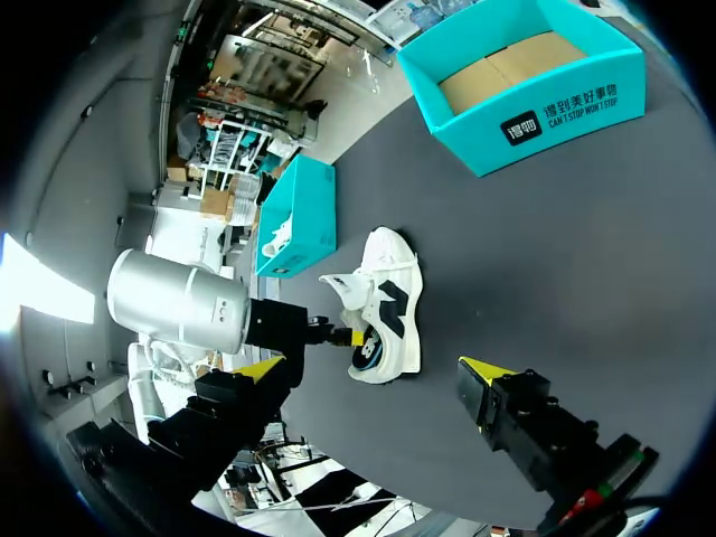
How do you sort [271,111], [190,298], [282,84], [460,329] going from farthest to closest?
[282,84] → [271,111] → [460,329] → [190,298]

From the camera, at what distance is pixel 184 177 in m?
3.245

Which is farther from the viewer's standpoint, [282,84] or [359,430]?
[282,84]

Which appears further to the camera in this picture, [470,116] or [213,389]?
[470,116]

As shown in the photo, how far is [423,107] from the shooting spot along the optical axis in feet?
0.869

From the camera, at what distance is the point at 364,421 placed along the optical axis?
49.8 cm

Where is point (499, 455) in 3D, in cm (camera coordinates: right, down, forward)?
(20.3, 29.1, 25.4)

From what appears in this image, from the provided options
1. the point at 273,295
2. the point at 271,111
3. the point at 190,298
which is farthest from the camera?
the point at 271,111

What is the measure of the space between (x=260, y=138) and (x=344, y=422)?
3.678 metres

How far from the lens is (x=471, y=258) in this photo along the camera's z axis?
351 millimetres

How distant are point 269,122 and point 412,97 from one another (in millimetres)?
2929

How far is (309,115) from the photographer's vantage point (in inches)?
112.72

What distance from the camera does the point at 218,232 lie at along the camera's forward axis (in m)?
3.953

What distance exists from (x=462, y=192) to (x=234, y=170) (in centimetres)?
423.7

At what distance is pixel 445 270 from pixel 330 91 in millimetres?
3877

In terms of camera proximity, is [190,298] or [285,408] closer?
[190,298]

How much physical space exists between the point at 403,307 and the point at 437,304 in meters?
0.061

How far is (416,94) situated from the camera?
276mm

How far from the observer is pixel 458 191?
37.7 cm

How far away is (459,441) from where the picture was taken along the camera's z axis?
0.315 m

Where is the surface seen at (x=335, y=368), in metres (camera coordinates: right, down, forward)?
(-0.106, 0.257, 0.607)

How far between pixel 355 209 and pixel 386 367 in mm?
404

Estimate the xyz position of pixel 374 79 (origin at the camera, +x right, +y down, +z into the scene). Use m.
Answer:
(0.007, -2.241, 2.006)
